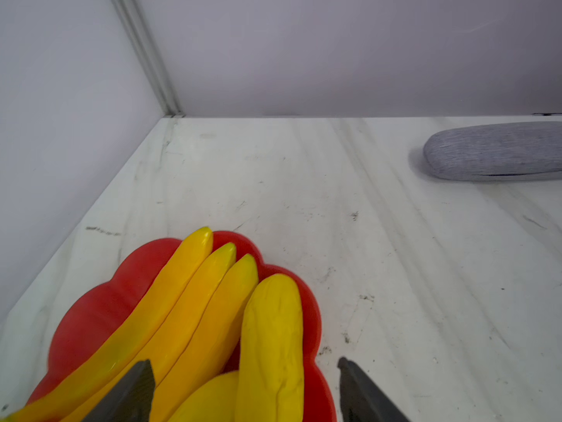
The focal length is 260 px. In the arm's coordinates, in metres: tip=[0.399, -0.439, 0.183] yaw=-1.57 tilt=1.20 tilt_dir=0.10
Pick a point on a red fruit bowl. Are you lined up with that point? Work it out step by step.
Red fruit bowl: at (97, 313)
Spot straight below the gripper: (275, 414)
Error right in the image: about -0.180 m
Error up in the image: about 0.092 m
Image right, in the arm's axes = (cos(yaw), sin(yaw)) = (cos(-1.57), sin(-1.57)) = (0.001, -1.000)
Image up, in the arm's axes = (-sin(yaw), cos(yaw)) = (1.000, 0.001)
Move = error right * image right + error up * image up = -0.180 * (0.001, -1.000) + 0.092 * (1.000, 0.001) = (0.092, 0.180) m
Target = tip + move = (0.399, -0.439) + (0.092, 0.180) = (0.491, -0.259) m
Length of the move = sqrt(0.092^2 + 0.180^2) = 0.202 m
Lined up (within 0.02 m)? 0.202 >= 0.02, so no
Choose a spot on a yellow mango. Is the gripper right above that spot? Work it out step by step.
Yellow mango: at (270, 365)
Spot straight below the gripper: (275, 414)
Error right in the image: about -0.001 m
Error up in the image: about 0.024 m
Image right, in the arm's axes = (cos(yaw), sin(yaw)) = (cos(-1.57), sin(-1.57)) = (0.001, -1.000)
Image up, in the arm's axes = (-sin(yaw), cos(yaw)) = (1.000, 0.001)
Move = error right * image right + error up * image up = -0.001 * (0.001, -1.000) + 0.024 * (1.000, 0.001) = (0.024, 0.001) m
Target = tip + move = (0.399, -0.439) + (0.024, 0.001) = (0.423, -0.438) m
Length of the move = sqrt(0.024^2 + 0.001^2) = 0.024 m
Lined up (within 0.02 m)? 0.024 >= 0.02, so no
